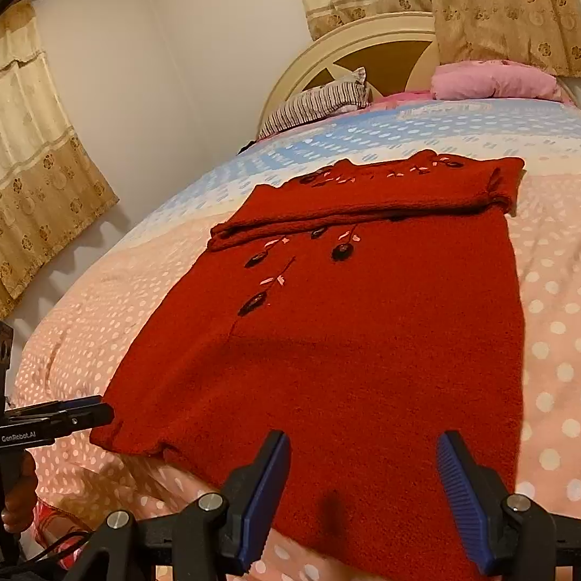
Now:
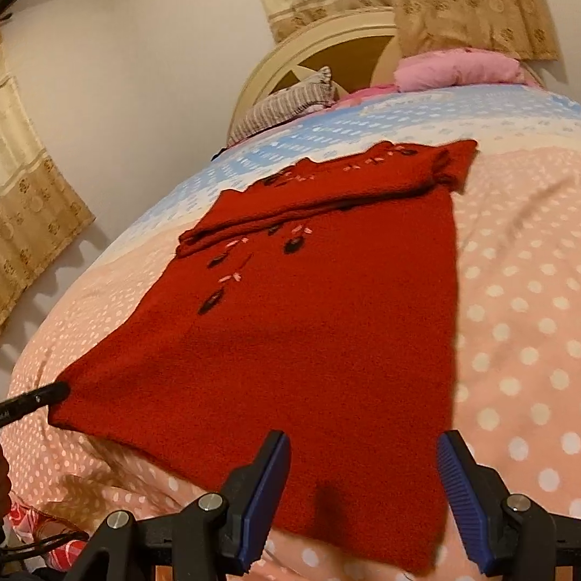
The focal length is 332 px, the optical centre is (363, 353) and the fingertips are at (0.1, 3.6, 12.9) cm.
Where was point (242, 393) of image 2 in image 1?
[292, 410]
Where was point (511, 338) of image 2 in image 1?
[574, 380]
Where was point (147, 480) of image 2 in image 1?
[168, 486]
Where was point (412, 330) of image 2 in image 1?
[477, 361]
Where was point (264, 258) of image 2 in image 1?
[309, 263]
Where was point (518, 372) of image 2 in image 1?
[579, 414]
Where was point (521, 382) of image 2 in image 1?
out of view
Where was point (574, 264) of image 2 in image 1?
out of view
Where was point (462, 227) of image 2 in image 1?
[520, 253]
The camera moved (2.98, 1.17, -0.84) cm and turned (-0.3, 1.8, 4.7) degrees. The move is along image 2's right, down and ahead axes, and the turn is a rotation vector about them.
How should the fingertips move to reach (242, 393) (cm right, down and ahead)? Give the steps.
Same point in image 1: (292, 410)
Lens distortion: too large to triangulate
Estimated depth ≈ 19.8 cm
Right of the camera ≈ -7.6 cm
Down from the camera ≈ 2.5 cm
From the fingertips = (right, down, depth) − fingertips = (-7.6, 2.5, 19.8) − (0.1, 3.6, 12.9) = (-7.7, -1.1, 6.9) cm
Between the fingers? no
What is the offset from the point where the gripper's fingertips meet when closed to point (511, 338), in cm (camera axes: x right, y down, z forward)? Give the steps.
Same point in image 1: (574, 380)
Lens distortion: too large to triangulate
Estimated depth ≈ 16.5 cm
Right of the camera ≈ 7.9 cm
Down from the camera ≈ -0.8 cm
From the fingertips = (right, down, depth) − fingertips = (7.9, -0.8, 16.5) − (0.1, 3.6, 12.9) = (7.8, -4.4, 3.6) cm
Between the fingers? no
